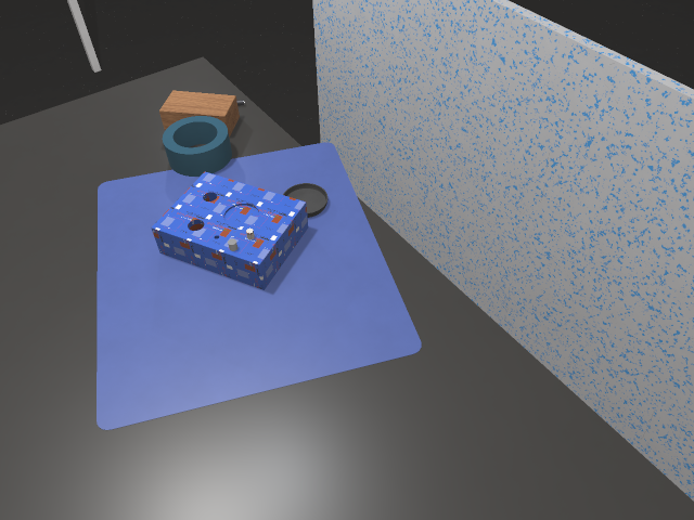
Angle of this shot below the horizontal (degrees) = 48
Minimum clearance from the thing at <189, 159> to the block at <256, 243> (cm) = 5.9
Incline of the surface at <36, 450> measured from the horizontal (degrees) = 0
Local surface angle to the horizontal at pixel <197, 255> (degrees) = 90
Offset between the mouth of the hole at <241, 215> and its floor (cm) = 0.3
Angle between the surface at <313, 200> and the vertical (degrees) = 90
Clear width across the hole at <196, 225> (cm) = 2.4
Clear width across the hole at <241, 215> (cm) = 5.3
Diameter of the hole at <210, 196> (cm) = 2.2
